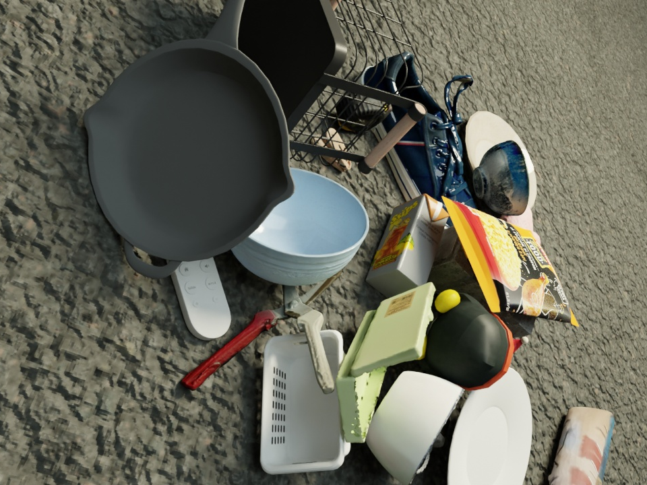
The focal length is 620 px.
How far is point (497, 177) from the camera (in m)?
0.891
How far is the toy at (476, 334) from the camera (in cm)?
70.4
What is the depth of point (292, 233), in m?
0.602
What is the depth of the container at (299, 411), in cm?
60.1
